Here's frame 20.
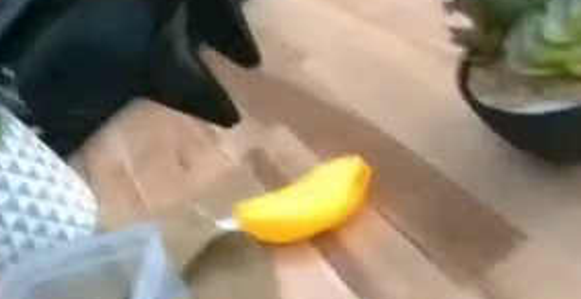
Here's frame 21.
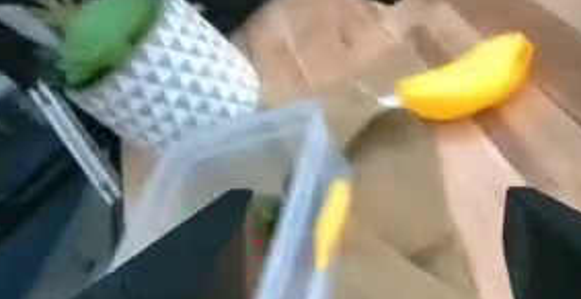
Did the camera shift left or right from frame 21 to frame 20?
Right

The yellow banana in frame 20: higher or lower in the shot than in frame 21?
Lower

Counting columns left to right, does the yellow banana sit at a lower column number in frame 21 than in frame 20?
No

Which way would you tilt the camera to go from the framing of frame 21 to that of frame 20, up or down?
Up

